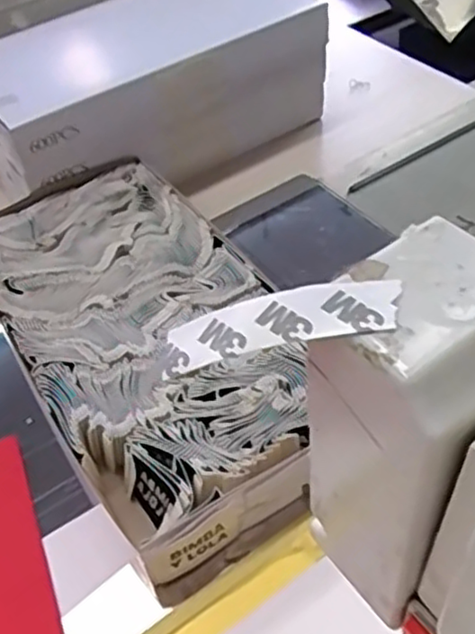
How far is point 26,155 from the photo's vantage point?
1.705ft

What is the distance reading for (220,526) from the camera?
35.7 centimetres

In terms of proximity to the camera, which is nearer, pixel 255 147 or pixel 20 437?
pixel 20 437

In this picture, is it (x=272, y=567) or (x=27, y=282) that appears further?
(x=27, y=282)

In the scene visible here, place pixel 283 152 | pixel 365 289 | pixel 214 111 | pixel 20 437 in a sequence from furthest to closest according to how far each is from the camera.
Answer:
pixel 283 152 > pixel 214 111 > pixel 20 437 > pixel 365 289

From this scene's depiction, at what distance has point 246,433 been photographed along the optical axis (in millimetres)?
381

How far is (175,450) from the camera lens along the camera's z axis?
0.381m

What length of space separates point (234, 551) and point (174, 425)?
75 mm

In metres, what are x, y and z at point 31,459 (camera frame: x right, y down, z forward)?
(-0.127, 0.087, 0.420)

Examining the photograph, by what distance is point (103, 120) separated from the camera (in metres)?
0.538

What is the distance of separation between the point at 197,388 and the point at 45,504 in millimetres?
111

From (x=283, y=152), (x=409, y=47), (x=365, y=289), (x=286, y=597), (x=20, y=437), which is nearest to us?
(x=365, y=289)

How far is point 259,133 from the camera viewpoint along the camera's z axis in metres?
0.644

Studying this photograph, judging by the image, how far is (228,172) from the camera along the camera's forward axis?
0.642m

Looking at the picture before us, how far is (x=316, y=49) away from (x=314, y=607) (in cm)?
48.3

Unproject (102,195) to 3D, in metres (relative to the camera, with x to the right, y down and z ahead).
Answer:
(-0.110, -0.099, 0.543)

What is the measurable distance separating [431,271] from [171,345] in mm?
283

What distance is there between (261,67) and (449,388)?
0.511m

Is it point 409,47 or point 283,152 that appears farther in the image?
point 409,47

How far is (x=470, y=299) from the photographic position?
0.155m

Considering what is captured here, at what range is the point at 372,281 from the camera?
0.160 meters

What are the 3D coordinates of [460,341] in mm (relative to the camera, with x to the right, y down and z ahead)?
(48, 5, 149)
